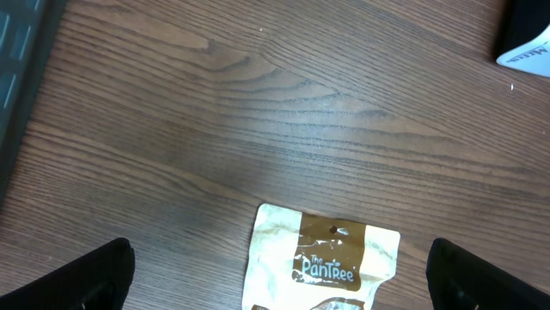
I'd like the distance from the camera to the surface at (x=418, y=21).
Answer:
27.7 centimeters.
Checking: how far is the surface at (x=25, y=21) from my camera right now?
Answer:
19.3 centimeters.
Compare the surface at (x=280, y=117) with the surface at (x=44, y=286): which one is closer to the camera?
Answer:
The surface at (x=44, y=286).
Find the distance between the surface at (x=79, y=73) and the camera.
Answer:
24.6 centimeters.
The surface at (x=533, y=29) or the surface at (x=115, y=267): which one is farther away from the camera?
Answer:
The surface at (x=533, y=29).
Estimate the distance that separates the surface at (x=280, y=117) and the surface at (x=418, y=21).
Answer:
16.9 centimeters.
